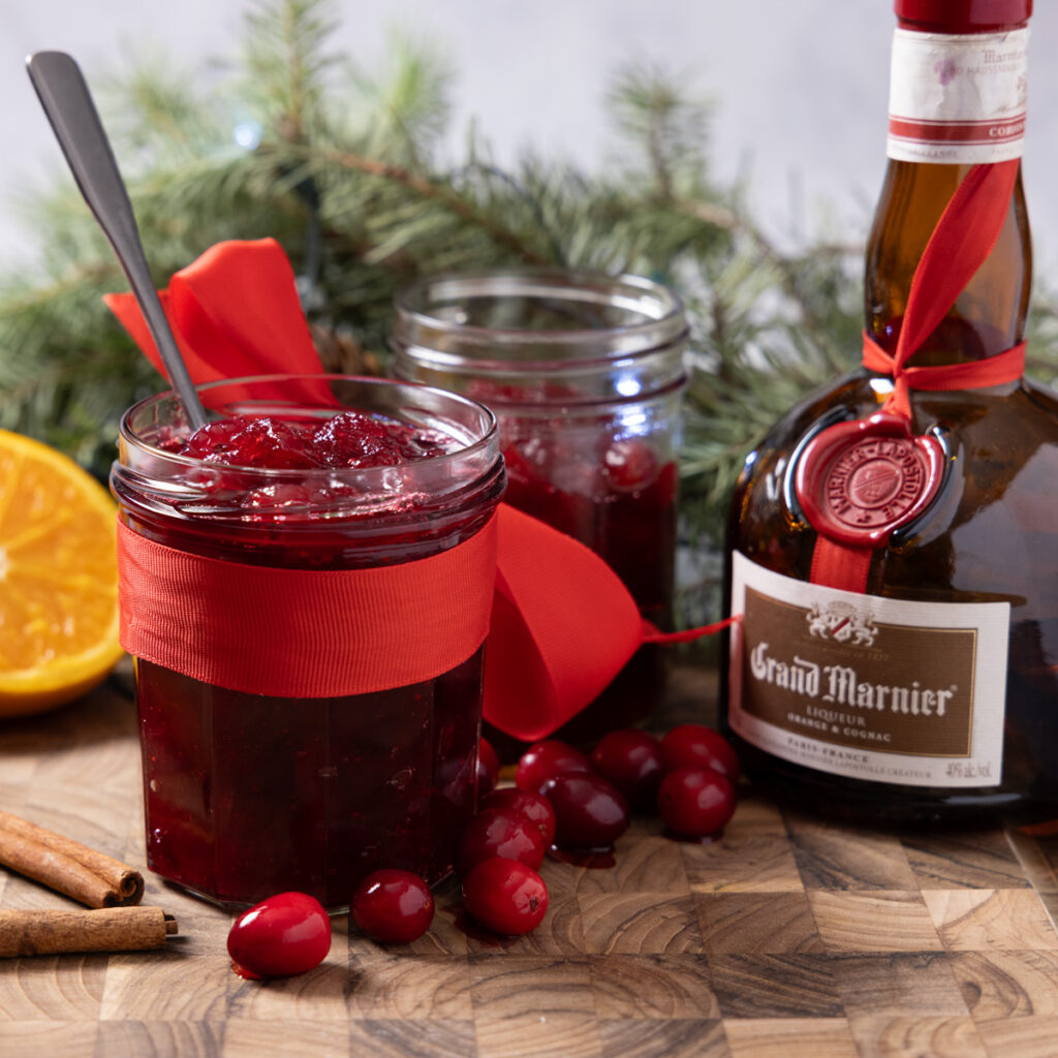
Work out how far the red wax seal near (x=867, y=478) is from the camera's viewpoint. 49.3 cm
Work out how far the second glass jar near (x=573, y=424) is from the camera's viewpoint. 52.9 cm
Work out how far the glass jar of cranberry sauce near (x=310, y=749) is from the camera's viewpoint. 45.3 cm
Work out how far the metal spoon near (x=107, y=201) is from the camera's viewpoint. 48.9 cm
